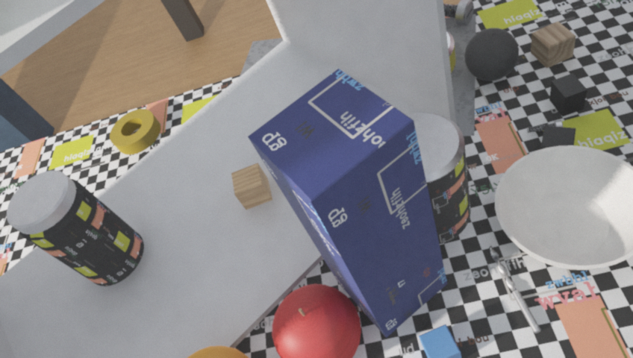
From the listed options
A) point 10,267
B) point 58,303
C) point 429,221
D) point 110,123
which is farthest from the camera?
point 110,123

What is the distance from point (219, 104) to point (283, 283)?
11.52 inches

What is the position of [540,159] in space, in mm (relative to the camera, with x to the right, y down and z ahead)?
(204, -17, 451)

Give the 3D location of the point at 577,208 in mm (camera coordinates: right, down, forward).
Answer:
(233, 26, 441)

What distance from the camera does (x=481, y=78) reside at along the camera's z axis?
0.546m

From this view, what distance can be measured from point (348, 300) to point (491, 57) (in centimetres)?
29.9

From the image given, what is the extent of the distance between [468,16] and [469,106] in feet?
0.458

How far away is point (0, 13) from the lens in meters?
0.247

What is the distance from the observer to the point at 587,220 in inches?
17.03

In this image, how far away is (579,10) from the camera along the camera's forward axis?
0.585 metres

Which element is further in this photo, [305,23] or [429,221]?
[305,23]

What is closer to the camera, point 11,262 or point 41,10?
point 41,10

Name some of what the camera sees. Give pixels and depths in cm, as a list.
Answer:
- block [567, 95]: 48.5 cm
- bowl [569, 206]: 44.5 cm
- box [358, 195]: 28.0 cm

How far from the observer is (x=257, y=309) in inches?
18.55

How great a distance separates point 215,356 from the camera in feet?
1.292

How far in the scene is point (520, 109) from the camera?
1.729ft

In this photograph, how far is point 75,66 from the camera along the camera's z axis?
2152mm

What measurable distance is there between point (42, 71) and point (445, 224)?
2286 millimetres
